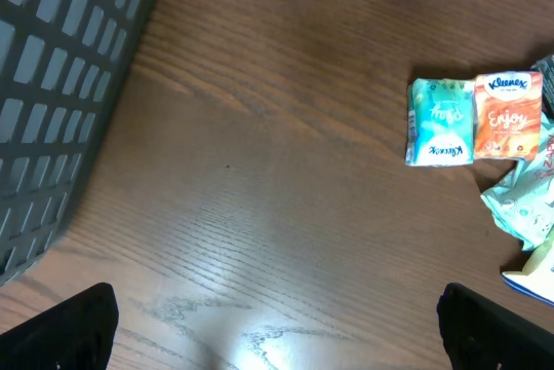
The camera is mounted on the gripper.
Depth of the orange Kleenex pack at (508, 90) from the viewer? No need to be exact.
About 0.28m

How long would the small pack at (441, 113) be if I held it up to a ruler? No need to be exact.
About 0.07m

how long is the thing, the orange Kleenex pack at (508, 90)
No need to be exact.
About 0.07m

